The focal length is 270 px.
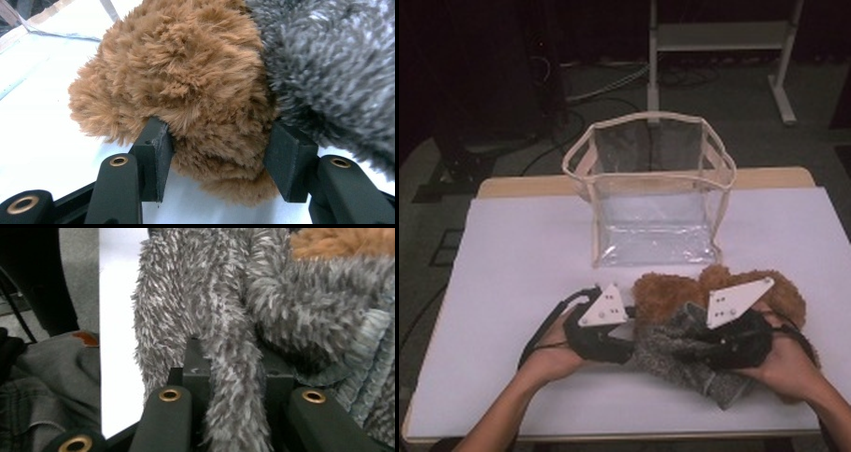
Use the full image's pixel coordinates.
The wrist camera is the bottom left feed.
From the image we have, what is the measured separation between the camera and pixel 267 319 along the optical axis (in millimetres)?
88

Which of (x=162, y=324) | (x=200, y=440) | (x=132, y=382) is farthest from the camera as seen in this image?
(x=132, y=382)

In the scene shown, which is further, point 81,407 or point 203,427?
point 81,407

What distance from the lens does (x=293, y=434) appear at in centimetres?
6.6

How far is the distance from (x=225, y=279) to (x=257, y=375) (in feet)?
0.11

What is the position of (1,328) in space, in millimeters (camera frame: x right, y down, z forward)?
(-238, -14, 324)

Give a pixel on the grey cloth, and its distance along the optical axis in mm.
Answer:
[210,302], 89 mm

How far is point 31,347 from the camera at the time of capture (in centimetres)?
32.6

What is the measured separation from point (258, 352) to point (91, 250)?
58.78 inches

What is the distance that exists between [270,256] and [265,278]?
0.01 meters

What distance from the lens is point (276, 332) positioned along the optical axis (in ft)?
0.28

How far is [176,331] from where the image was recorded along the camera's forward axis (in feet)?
0.33

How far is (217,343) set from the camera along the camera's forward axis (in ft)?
0.27

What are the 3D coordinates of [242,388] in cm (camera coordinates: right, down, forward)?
(1.2, 1.3, 7.2)

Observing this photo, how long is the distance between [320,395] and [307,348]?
17 mm

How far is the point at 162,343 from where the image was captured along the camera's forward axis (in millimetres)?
104

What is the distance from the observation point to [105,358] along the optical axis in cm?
22.1

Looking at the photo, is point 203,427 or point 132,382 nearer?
point 203,427
